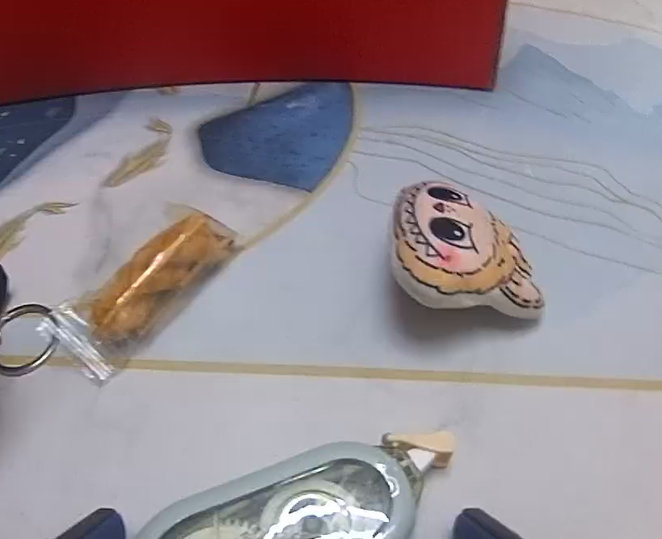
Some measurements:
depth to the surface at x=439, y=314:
20.1 centimetres
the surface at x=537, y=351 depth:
19.2 centimetres
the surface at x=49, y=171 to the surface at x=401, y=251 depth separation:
8.0 centimetres
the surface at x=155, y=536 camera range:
13.8 centimetres
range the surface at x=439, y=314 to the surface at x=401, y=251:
3.4 centimetres
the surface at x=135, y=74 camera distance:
29.2 centimetres
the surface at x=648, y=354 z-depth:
19.1 centimetres
